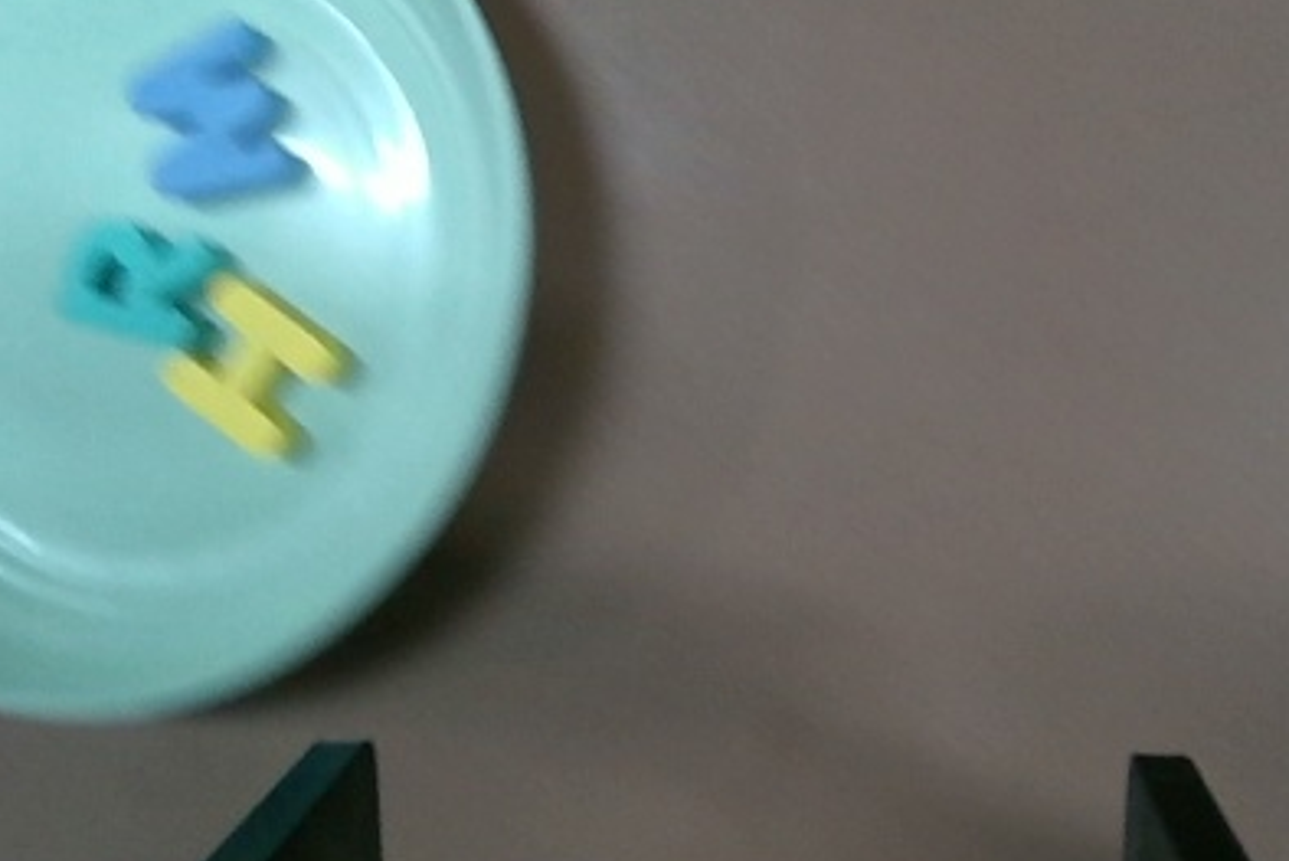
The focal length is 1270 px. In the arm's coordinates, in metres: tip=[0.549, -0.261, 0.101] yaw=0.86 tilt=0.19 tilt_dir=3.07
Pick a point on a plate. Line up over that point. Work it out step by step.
Plate: at (14, 515)
Going straight down, the gripper lands at: (845, 661)
Offset right in the picture ≈ -0.190 m
Offset up in the picture ≈ 0.032 m
Picture right, in the arm's axes = (cos(yaw), sin(yaw)) = (cos(0.86), sin(0.86)) = (0.652, 0.758)
Picture up, in the arm's axes = (-sin(yaw), cos(yaw)) = (-0.758, 0.652)
Move = offset right · picture right + offset up · picture up = -0.190 · (0.652, 0.758) + 0.032 · (-0.758, 0.652) = (-0.148, -0.123) m
New position = tip + move = (0.549, -0.261) + (-0.148, -0.123) = (0.401, -0.384) m
Length of the move = √((-0.148)² + (-0.123)²) = 0.192 m
Lined up already (within 0.02 m)? 0.192 ≥ 0.02, so no
